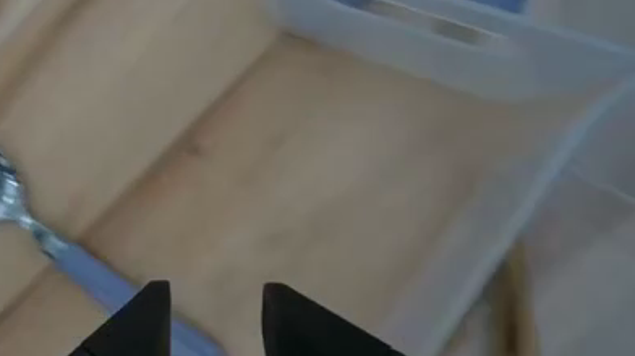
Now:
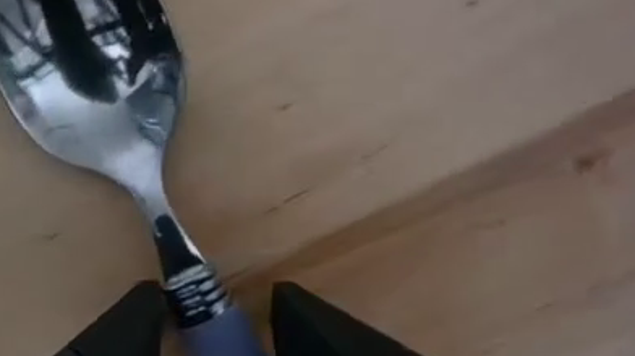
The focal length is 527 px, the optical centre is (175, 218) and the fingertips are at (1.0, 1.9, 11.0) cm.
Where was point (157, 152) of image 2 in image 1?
[16, 206]
